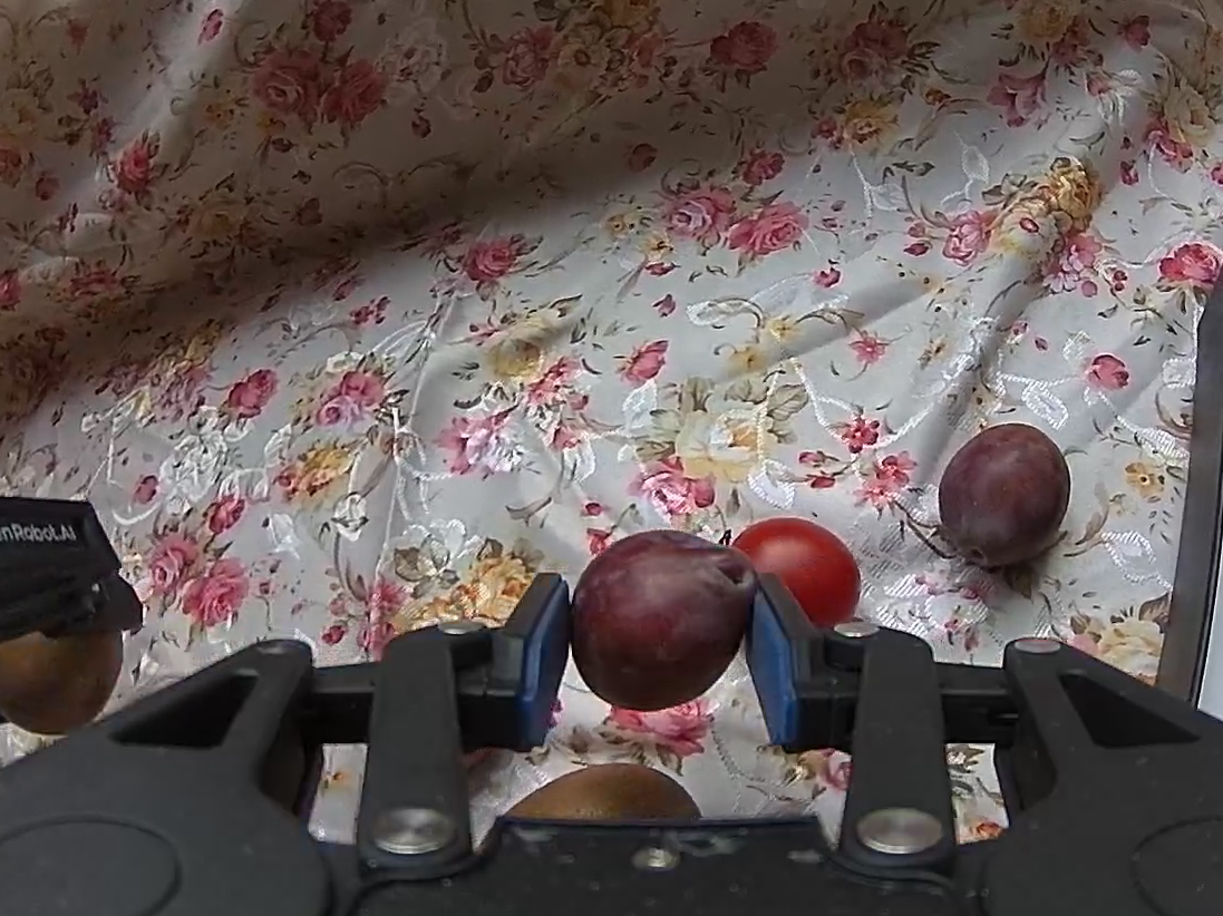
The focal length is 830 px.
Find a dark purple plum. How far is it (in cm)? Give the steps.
Location: (660, 606)
Edge pixels: (636, 708), (680, 533)
Apparent span = sqrt((680 - 636)^2 + (708 - 533)^2) = 180 px
True span: about 2.8 cm
Distance from the camera = focal length * true span / apparent span = 830 * 2.8 / 180 = 12.9 cm
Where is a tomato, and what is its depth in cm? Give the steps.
Location: (803, 552)
Edge pixels: (761, 520), (854, 607)
Apparent span = sqrt((854 - 761)^2 + (607 - 520)^2) = 127 px
True span: about 3.2 cm
Distance from the camera = focal length * true span / apparent span = 830 * 3.2 / 127 = 20.9 cm
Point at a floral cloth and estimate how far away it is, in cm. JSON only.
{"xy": [679, 94], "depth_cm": 31.8}
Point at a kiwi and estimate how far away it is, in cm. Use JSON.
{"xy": [598, 792], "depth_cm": 16.6}
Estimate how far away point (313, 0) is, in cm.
27.1
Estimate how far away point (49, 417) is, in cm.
33.5
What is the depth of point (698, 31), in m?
0.295
